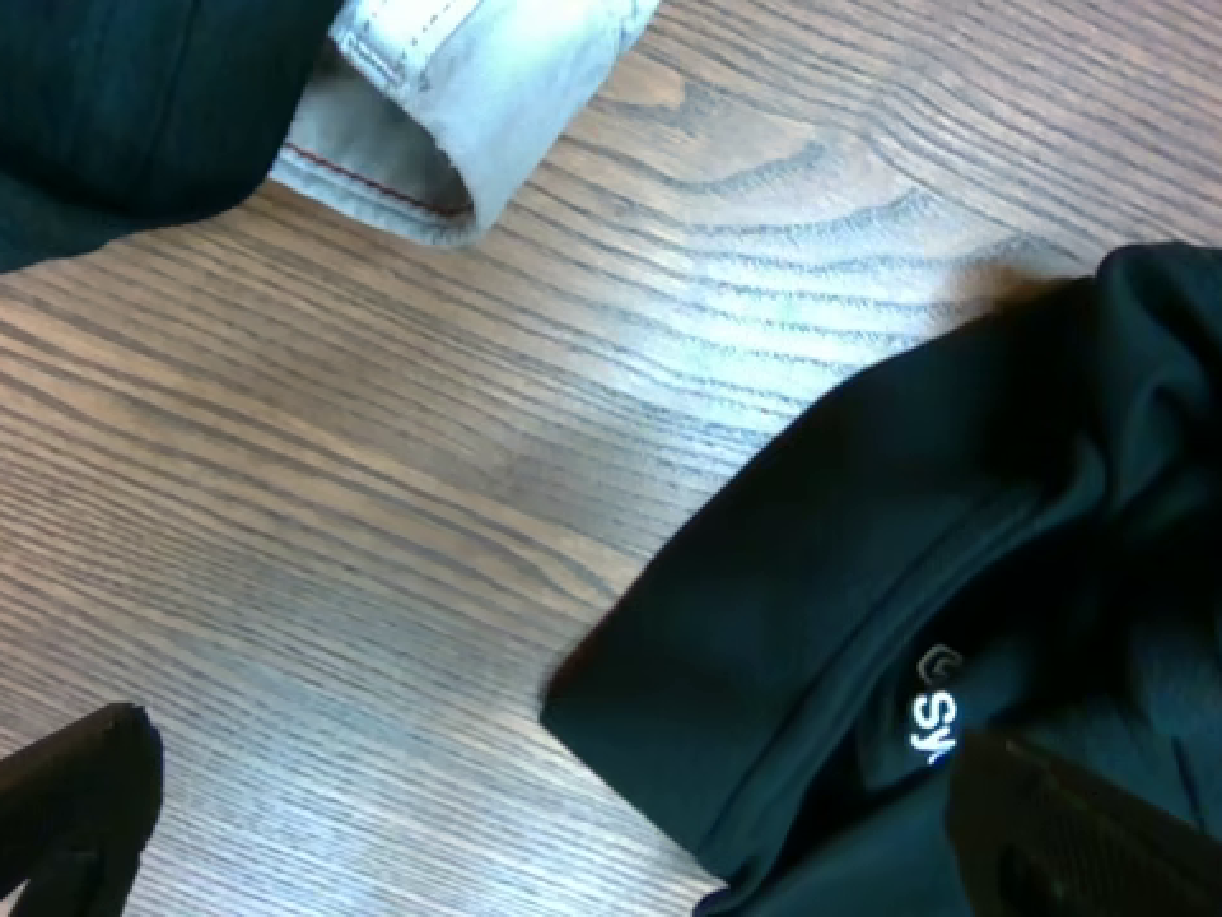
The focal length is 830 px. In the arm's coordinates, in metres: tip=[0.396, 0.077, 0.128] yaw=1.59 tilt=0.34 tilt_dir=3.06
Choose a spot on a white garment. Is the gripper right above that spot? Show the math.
White garment: at (451, 85)
Spot straight below the gripper: (540, 525)
Offset right in the picture ≈ -0.014 m
Offset up in the picture ≈ 0.084 m
Picture right, in the arm's axes = (cos(yaw), sin(yaw)) = (cos(1.59), sin(1.59)) = (-0.019, 1.000)
Picture up, in the arm's axes = (-sin(yaw), cos(yaw)) = (-1.000, -0.019)
Move = offset right × picture right + offset up × picture up = -0.014 × (-0.019, 1.000) + 0.084 × (-1.000, -0.019) = (-0.084, -0.016) m
Target = tip + move = (0.396, 0.077) + (-0.084, -0.016) = (0.312, 0.061) m
Distance to move = √((-0.084)² + (-0.016)²) = 0.086 m
Lined up (within 0.02 m)? 0.086 ≥ 0.02, so no
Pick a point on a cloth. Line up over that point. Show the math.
Cloth: at (1042, 543)
Spot straight below the gripper: (540, 525)
Offset right in the picture ≈ 0.119 m
Offset up in the picture ≈ 0.003 m
Picture right, in the arm's axes = (cos(yaw), sin(yaw)) = (cos(1.59), sin(1.59)) = (-0.019, 1.000)
Picture up, in the arm's axes = (-sin(yaw), cos(yaw)) = (-1.000, -0.019)
Move = offset right × picture right + offset up × picture up = 0.119 × (-0.019, 1.000) + 0.003 × (-1.000, -0.019) = (-0.005, 0.119) m
Target = tip + move = (0.396, 0.077) + (-0.005, 0.119) = (0.391, 0.196) m
Distance to move = √((-0.005)² + 0.119²) = 0.119 m
Lined up to begin with (within 0.02 m)? 0.119 ≥ 0.02, so no
